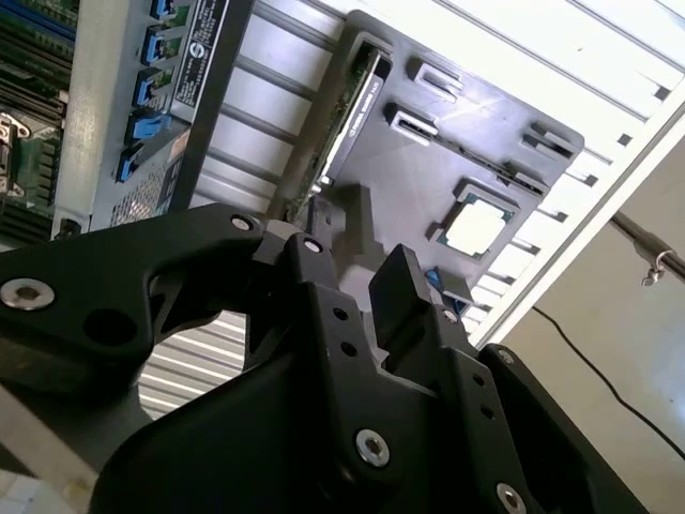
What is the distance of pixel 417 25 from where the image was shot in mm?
308

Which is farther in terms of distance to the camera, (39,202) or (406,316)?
(39,202)

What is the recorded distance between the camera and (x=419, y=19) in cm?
30.6

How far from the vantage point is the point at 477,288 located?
0.432m

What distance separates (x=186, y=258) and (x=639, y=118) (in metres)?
0.394

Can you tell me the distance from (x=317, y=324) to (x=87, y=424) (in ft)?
0.130

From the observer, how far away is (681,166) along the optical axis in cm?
126.6

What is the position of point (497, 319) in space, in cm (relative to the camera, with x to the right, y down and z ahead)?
(16.7, 6.8, 45.4)

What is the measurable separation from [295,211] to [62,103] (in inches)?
7.56

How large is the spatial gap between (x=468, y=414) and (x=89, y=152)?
7.40 inches

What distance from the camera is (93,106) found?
175 mm

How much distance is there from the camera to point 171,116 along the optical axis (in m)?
0.322

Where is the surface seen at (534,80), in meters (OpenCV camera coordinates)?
(0.151, -0.137, 0.328)

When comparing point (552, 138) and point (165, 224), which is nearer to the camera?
point (165, 224)

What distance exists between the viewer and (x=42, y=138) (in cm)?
32.9

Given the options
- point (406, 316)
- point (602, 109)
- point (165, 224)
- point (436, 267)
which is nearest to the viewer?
point (165, 224)

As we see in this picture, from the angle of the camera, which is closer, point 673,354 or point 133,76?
point 133,76

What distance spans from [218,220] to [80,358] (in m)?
0.050

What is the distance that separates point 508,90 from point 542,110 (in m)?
0.034

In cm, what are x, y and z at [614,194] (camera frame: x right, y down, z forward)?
(24.7, -5.6, 37.8)

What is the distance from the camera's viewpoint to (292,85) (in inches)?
13.03

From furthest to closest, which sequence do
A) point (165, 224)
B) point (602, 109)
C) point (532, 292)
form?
point (532, 292) > point (602, 109) > point (165, 224)

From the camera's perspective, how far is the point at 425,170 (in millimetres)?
360
